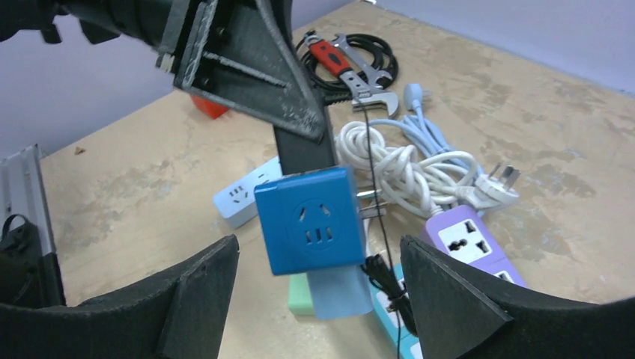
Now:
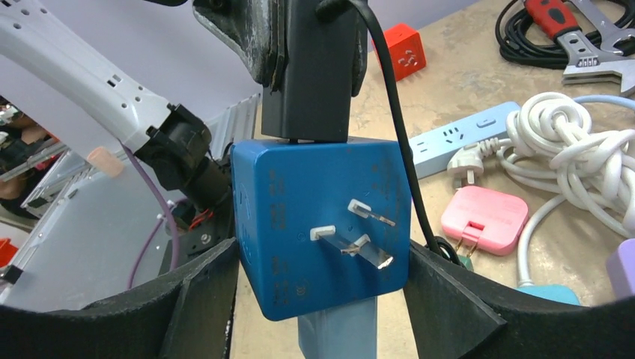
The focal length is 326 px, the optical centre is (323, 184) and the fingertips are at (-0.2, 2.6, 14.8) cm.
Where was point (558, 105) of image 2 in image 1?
[364, 131]
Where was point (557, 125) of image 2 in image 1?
[367, 146]
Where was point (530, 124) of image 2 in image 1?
[348, 147]
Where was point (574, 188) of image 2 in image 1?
[385, 189]
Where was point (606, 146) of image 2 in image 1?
[402, 158]
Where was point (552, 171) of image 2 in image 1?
[368, 180]
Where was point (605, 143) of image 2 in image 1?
[401, 156]
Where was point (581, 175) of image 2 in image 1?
[387, 180]
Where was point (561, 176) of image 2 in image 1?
[377, 182]
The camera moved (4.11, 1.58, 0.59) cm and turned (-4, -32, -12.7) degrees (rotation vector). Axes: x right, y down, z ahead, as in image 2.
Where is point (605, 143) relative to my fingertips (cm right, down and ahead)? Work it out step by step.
In image 1: (401, 156)
Lens distortion: too large to triangulate
Estimated depth ≈ 20.7 cm
Right of the camera ≈ 18.2 cm
Down from the camera ≈ -2.6 cm
Offset = (right, down, depth) - fingertips = (18.2, -2.6, 20.7) - (-0.2, 2.6, 14.8) = (18.4, -5.2, 5.9) cm
Would the fingertips close on that exact spot? no
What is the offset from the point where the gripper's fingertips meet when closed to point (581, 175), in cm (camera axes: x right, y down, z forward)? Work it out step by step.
In image 1: (387, 180)
Lens distortion: too large to triangulate
Estimated depth ≈ 25.3 cm
Right of the camera ≈ 20.3 cm
Down from the camera ≈ -0.7 cm
Offset = (right, down, depth) - fingertips = (20.3, -0.7, 25.3) - (-0.2, 2.6, 14.8) = (20.5, -3.3, 10.5) cm
Would the fingertips close on that exact spot? no
